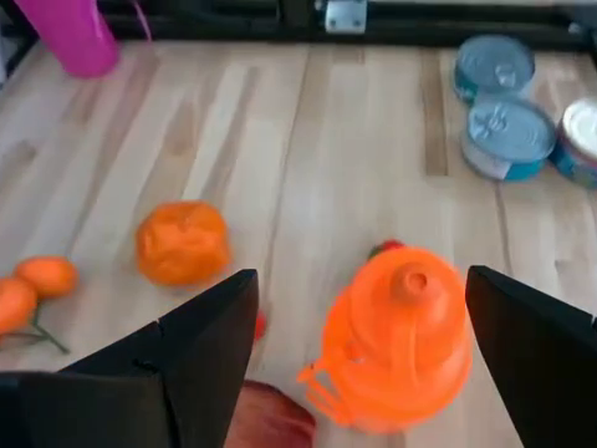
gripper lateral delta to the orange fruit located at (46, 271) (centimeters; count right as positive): -24.2
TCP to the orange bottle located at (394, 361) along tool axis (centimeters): 2.6
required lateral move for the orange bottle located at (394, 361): right
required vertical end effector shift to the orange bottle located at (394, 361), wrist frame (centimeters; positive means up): -4.5
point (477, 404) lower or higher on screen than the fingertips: lower
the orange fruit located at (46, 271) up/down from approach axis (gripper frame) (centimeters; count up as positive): -9.6
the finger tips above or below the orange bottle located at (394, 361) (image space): above
